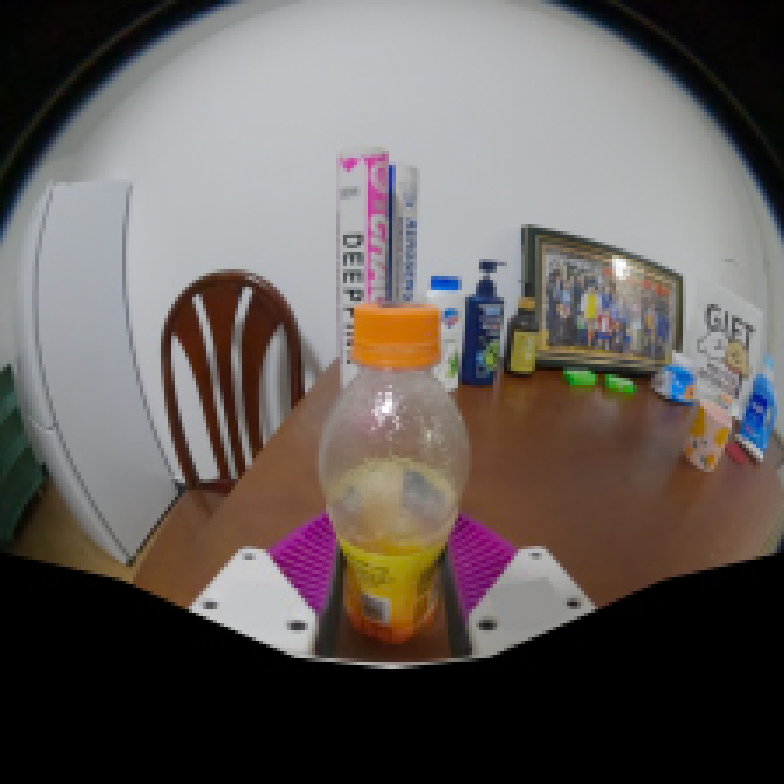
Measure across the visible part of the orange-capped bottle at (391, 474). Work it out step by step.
Actual size: about 5.3 cm
Edges: (320, 474), (467, 474)
Apparent size = 467 - 320 = 147 px
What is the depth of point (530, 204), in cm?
62.0
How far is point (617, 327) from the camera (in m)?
0.655
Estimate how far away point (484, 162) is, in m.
0.584
